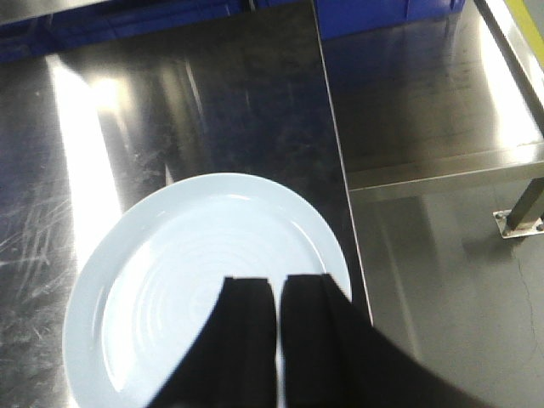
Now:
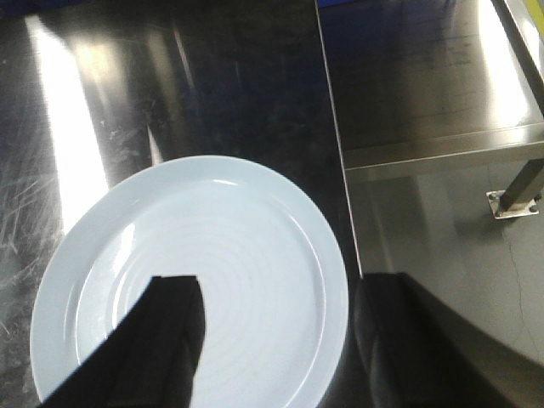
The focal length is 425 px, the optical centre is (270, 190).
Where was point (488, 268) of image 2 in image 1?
[498, 288]
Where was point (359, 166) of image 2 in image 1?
[366, 186]
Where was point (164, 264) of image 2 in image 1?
[183, 272]
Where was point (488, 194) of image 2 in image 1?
[495, 214]
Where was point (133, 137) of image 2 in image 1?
[155, 158]
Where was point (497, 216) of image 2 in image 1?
[505, 235]
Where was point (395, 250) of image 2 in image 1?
[405, 271]
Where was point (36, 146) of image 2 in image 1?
[66, 169]
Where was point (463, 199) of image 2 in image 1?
[471, 219]
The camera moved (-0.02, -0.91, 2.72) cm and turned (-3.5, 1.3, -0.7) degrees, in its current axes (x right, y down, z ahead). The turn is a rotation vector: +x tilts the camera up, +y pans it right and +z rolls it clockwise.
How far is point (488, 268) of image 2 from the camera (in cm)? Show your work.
Same point in image 1: (498, 288)
Lens distortion: small
With the camera's turn undone = (498, 288) rotated by (3.5, -1.3, 0.7) degrees = (482, 263)
Disparity in x = 482 - 488 = -6 px, too small to triangulate
Depth by eye ≈ 100.8 cm
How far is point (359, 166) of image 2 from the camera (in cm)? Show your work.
Same point in image 1: (366, 186)
Lens distortion: small
With the camera's turn undone = (366, 186) rotated by (3.5, -1.3, 0.7) degrees = (356, 161)
Disparity in y = 161 - 166 = -5 px, too small to triangulate
Depth by eye ≈ 74.9 cm
